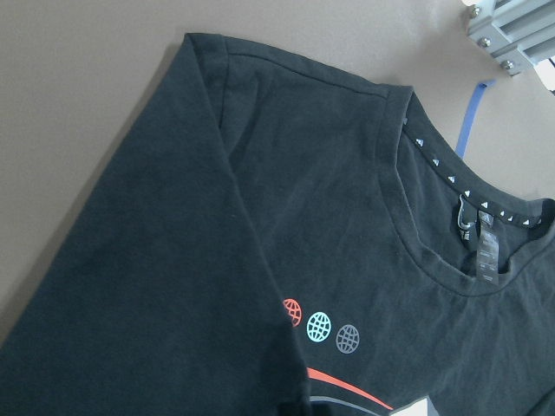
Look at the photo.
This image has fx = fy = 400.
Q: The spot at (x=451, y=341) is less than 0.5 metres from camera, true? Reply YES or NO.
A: YES
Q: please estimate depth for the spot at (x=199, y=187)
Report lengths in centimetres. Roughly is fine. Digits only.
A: 22
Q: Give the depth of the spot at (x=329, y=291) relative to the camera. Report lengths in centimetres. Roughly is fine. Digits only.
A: 25
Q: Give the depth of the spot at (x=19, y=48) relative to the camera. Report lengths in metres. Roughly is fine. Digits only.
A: 0.19
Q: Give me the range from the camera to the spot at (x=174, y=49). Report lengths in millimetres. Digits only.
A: 224
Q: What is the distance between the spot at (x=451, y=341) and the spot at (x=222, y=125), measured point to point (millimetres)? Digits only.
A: 225
